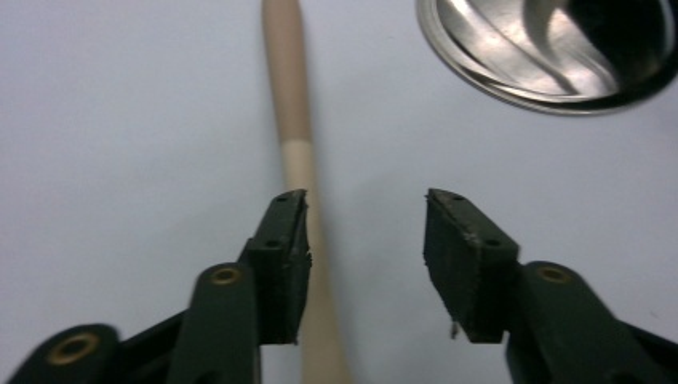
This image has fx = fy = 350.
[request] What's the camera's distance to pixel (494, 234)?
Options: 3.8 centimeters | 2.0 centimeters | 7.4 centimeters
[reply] 7.4 centimeters
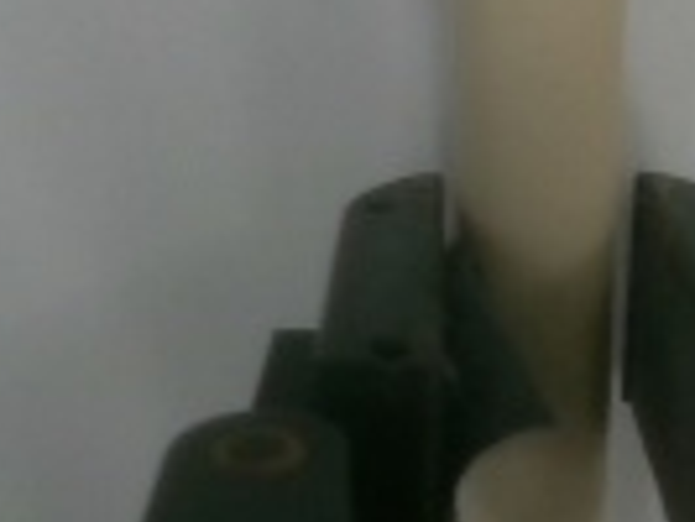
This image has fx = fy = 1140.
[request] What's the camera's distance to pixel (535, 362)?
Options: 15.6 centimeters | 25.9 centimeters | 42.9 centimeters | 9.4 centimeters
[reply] 9.4 centimeters
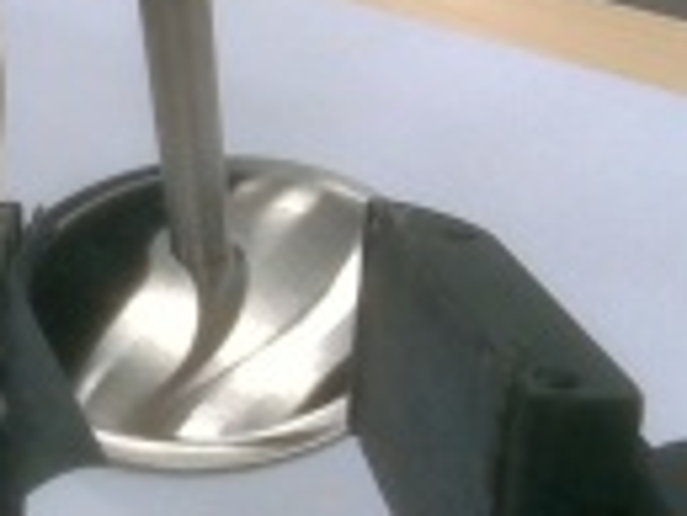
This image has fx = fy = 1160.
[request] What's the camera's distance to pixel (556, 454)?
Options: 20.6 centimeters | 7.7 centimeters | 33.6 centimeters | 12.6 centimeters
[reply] 7.7 centimeters
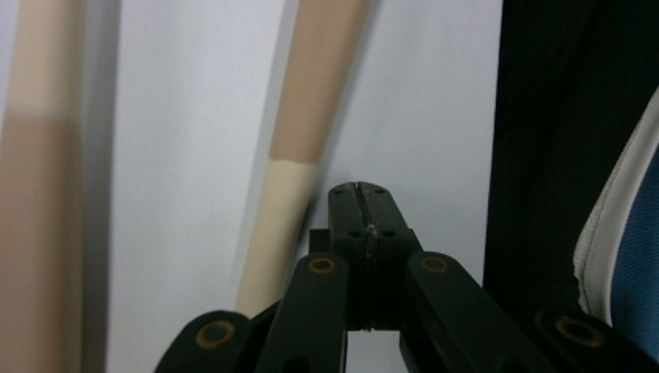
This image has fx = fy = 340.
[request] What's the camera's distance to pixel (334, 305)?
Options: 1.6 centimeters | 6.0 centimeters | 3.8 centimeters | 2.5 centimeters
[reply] 6.0 centimeters
